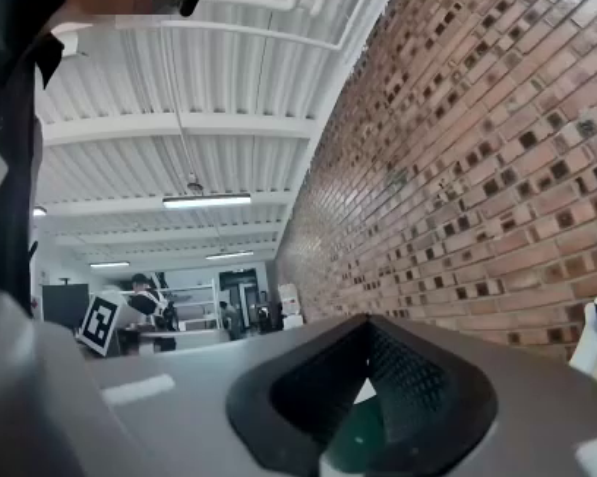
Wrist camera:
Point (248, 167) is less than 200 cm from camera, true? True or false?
false

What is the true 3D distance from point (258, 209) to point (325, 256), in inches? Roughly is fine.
94 in

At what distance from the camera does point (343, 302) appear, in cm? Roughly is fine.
187 cm

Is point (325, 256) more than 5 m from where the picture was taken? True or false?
false

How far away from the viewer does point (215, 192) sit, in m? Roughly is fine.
3.56 m

